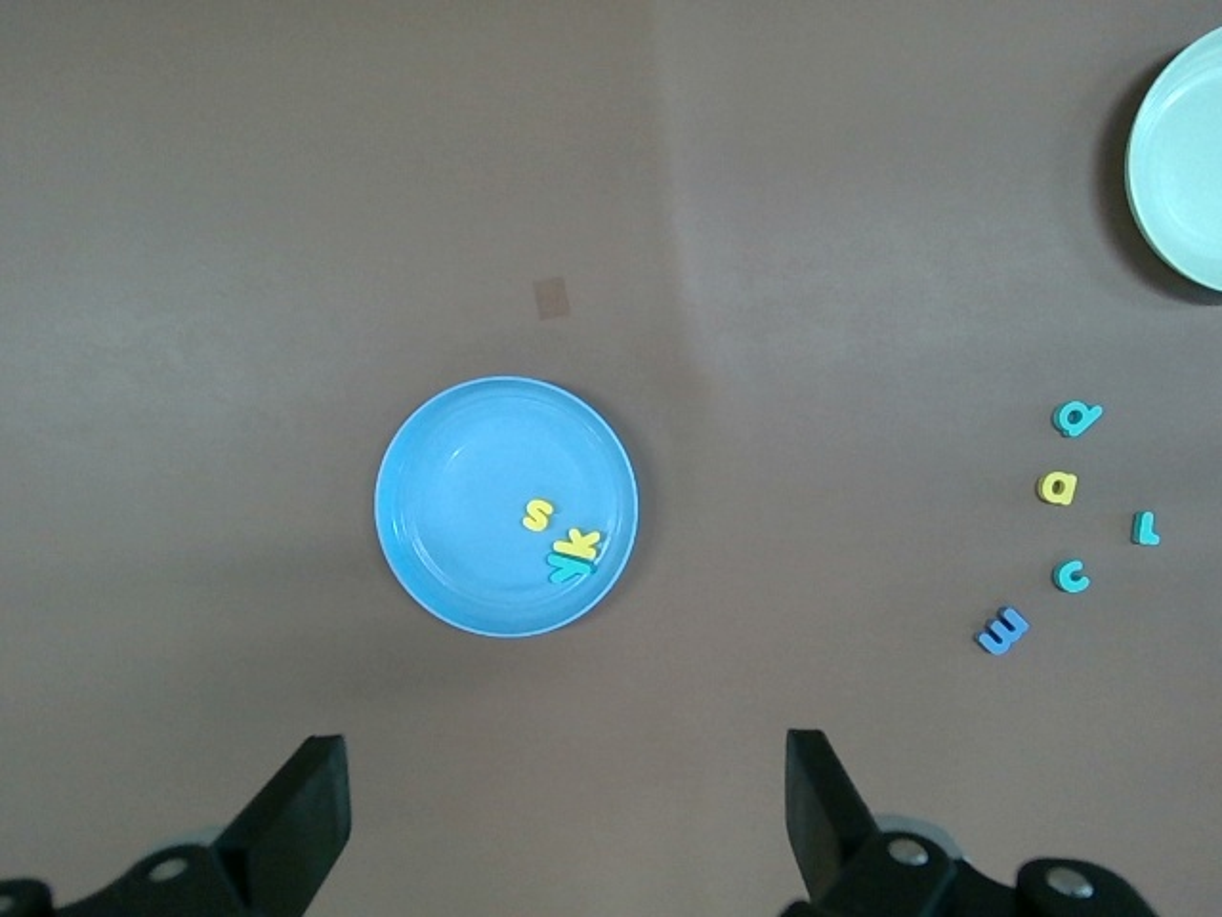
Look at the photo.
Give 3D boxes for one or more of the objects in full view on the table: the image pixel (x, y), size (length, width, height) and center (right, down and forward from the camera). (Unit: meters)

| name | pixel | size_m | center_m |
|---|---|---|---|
| blue plate | [506, 507] | [0.194, 0.192, 0.020] | [-0.079, 0.038, 0.568] |

